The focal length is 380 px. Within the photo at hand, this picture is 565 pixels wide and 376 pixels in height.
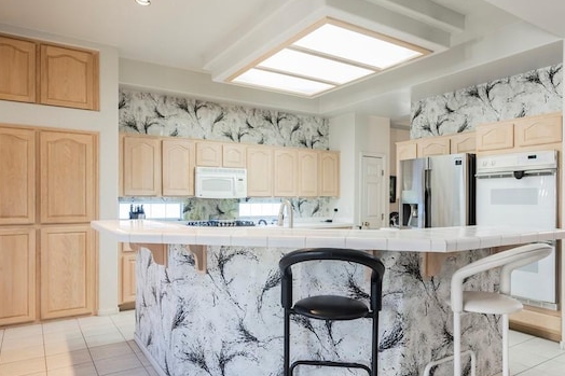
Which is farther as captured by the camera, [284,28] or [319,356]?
[284,28]

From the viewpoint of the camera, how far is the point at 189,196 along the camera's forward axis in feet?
16.4

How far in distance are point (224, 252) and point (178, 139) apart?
2.92m

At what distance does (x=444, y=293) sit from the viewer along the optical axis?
224 cm

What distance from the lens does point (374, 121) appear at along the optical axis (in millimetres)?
6351

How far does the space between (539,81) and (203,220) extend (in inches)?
166

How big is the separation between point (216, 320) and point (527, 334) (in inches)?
119

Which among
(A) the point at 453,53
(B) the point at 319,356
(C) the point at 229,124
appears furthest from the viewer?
(C) the point at 229,124

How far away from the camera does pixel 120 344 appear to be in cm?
319

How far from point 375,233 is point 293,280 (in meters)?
0.53

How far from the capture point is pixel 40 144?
12.4ft

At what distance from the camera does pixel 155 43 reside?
164 inches

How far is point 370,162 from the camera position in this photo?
20.7 ft

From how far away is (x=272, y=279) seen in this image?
7.18ft

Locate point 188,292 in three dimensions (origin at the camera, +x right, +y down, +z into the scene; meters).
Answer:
(-0.58, 0.64, 2.32)

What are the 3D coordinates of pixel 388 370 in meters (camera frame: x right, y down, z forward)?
(0.58, 0.99, 2.04)

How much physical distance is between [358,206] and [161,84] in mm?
3425

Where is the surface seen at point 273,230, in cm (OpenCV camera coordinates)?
(-5, 24, 213)

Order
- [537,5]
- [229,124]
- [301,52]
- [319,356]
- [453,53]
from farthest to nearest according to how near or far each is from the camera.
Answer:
[229,124] → [453,53] → [301,52] → [537,5] → [319,356]

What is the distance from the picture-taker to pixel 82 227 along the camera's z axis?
3.97 m

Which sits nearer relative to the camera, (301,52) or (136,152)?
(301,52)

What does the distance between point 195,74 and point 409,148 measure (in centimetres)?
293

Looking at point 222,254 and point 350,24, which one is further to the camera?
point 350,24
